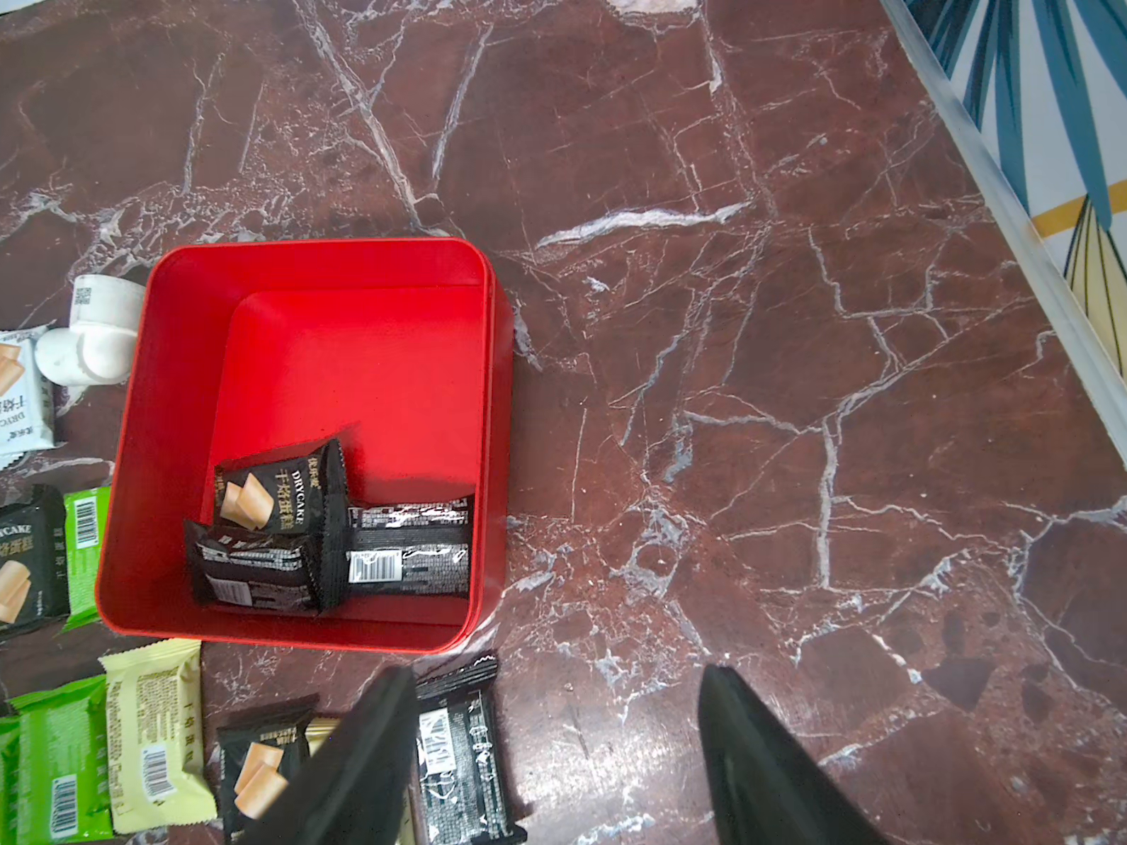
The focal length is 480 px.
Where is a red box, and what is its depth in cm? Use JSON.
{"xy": [351, 338], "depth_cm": 29.7}
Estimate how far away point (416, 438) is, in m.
0.281
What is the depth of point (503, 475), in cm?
25.8
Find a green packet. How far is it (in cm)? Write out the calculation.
Location: (64, 739)
Endpoints: (18, 765), (105, 760)
Apparent size = sqrt((105 - 18)^2 + (765 - 760)^2) = 87 px
True size ≈ 4.7 cm
Depth = focal length * true size / apparent size = 480 * 4.7 / 87 = 25.9 cm
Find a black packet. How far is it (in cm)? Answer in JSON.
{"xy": [460, 766], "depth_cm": 23.8}
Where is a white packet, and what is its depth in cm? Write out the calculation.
Location: (11, 391)
Endpoints: (6, 331), (14, 461)
Apparent size = sqrt((14 - 6)^2 + (461 - 331)^2) = 130 px
True size ≈ 7.9 cm
Depth = focal length * true size / apparent size = 480 * 7.9 / 130 = 29.2 cm
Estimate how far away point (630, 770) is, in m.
0.244
